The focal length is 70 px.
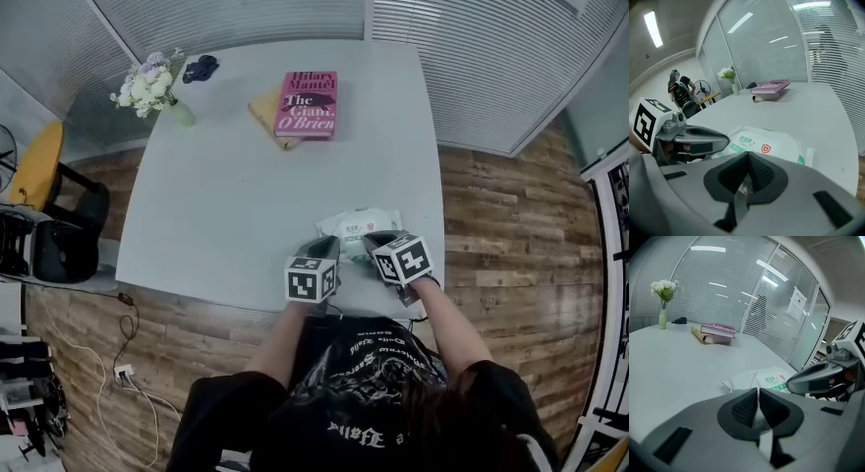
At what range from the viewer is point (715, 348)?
0.983 feet

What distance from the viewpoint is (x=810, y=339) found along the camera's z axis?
1318mm

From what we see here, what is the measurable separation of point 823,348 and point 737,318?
3091mm

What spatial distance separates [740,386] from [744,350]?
24.8 centimetres

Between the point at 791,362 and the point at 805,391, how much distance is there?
1.912 metres

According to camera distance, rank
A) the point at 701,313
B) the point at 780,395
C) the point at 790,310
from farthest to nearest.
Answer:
the point at 790,310 > the point at 701,313 > the point at 780,395

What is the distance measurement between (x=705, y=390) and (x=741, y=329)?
0.808m

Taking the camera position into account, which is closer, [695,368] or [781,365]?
[695,368]

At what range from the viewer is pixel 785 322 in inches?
36.07

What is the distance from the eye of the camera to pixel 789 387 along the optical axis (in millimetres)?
113

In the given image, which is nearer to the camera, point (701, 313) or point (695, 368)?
point (695, 368)

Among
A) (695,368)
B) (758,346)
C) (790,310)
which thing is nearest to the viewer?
(695,368)

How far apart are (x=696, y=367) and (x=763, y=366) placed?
228mm

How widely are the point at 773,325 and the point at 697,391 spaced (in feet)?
3.383

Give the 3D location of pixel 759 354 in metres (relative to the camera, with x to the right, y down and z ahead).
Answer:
(0.069, 0.004, 0.376)

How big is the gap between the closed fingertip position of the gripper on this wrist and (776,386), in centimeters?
4.1

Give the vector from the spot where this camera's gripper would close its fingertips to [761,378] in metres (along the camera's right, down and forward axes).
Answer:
(0.003, -0.001, 0.032)

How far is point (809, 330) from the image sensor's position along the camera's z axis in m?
1.171

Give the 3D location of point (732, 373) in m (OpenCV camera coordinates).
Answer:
(-0.040, 0.056, 0.191)

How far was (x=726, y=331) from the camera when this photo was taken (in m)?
0.317

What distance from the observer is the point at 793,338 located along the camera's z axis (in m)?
1.091

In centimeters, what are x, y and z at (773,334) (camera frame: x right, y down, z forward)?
(38.3, -30.3, 96.5)

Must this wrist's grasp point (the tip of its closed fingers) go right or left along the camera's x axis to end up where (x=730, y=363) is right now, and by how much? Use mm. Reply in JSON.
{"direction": "left", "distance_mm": 82}

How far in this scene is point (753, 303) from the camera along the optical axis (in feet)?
2.387

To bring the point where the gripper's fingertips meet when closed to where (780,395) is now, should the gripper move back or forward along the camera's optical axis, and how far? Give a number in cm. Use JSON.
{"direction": "back", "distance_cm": 3.8}

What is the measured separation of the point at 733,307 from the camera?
0.718 meters

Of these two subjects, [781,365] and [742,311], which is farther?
[742,311]
